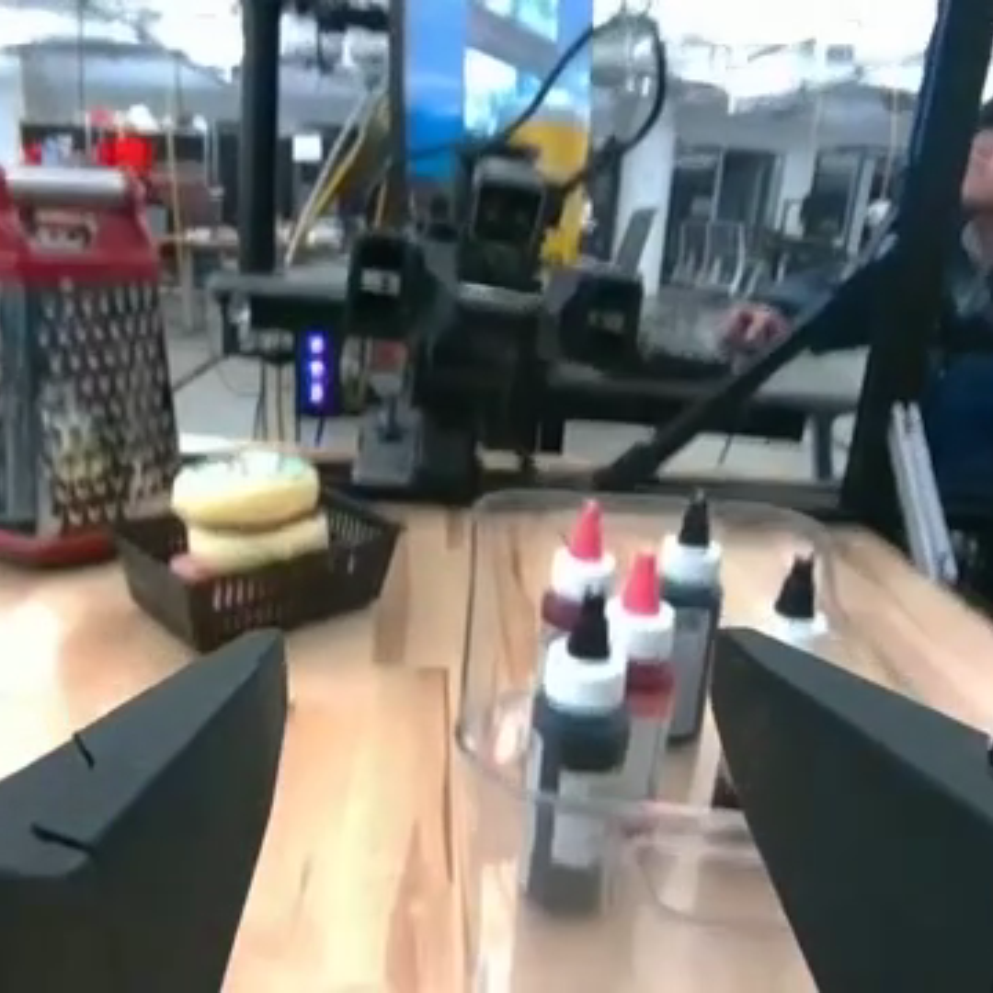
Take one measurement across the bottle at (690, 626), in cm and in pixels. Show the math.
True size: about 11.5 cm
Edges: (690, 503), (690, 740)
Size in pixels = 740 - 503 = 237 px
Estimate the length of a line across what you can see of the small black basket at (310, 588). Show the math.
True size: about 15.9 cm
Edges: (131, 589), (393, 553)
Size in pixels = sqrt((393 - 131)^2 + (589 - 553)^2) = 264 px
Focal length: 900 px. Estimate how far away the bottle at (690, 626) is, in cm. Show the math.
Distance = focal length * true size / size in pixels = 900 * 11.5 / 237 = 43.7 cm
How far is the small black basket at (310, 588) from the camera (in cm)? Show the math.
Distance = focal length * true size / size in pixels = 900 * 15.9 / 264 = 54.2 cm
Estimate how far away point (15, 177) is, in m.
0.548
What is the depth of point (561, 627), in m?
0.391
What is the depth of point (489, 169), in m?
0.575
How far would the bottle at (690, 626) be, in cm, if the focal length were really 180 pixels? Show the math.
Distance = focal length * true size / size in pixels = 180 * 11.5 / 237 = 8.7 cm
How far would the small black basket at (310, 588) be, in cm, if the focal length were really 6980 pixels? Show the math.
Distance = focal length * true size / size in pixels = 6980 * 15.9 / 264 = 420.4 cm
